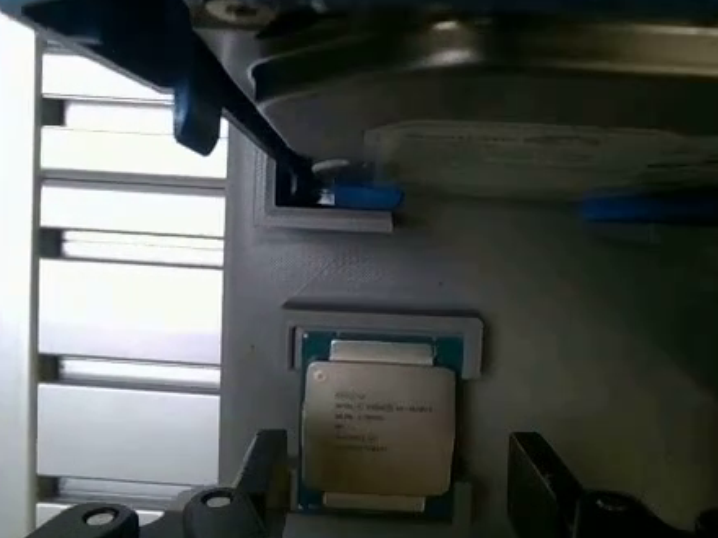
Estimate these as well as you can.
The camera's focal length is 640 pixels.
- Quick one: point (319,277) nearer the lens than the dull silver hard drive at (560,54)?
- no
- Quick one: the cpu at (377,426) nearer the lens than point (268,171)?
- no
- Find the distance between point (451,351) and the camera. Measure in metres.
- 0.177 m
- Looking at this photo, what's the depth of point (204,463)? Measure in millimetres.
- 198 mm
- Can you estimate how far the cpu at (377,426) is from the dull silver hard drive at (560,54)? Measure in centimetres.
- 14.4 cm
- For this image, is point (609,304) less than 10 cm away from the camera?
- no
